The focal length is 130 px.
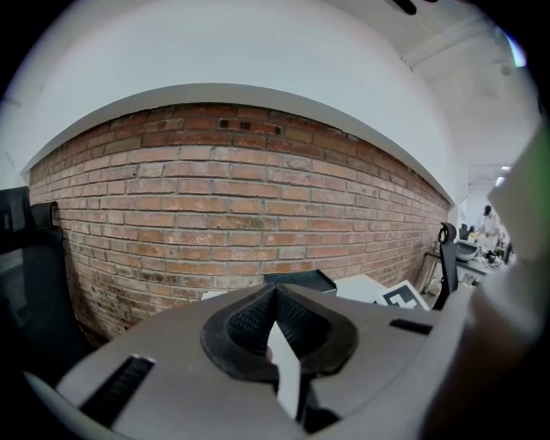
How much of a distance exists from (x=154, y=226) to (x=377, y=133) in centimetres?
94.7

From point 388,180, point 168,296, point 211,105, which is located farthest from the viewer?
point 388,180

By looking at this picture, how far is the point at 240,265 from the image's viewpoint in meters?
0.46

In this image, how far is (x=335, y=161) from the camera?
1.646 feet

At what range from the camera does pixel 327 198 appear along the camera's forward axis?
514 millimetres

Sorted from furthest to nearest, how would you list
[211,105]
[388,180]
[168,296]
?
1. [388,180]
2. [168,296]
3. [211,105]

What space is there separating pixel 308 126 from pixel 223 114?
33.2 cm

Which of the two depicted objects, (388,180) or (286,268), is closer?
(286,268)

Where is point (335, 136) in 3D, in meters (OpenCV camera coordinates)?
(0.268, -0.372, 0.486)

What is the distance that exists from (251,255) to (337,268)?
41.9 centimetres

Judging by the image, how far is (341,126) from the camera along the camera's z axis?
0.42 meters

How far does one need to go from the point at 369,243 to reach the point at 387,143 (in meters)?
0.52

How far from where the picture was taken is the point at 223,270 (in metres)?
0.45

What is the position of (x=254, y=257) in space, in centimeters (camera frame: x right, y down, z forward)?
(-7.5, 14.0, 47.2)

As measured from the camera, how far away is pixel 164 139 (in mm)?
341

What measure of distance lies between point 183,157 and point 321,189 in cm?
53.3

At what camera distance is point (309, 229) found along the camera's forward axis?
511 millimetres

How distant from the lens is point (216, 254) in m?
0.44

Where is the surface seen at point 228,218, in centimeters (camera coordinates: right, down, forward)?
(-16.2, -0.5, 43.4)

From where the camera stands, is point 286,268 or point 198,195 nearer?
point 198,195

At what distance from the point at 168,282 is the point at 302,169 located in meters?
0.70

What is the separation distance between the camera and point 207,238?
16.72 inches

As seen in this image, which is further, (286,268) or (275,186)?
(286,268)
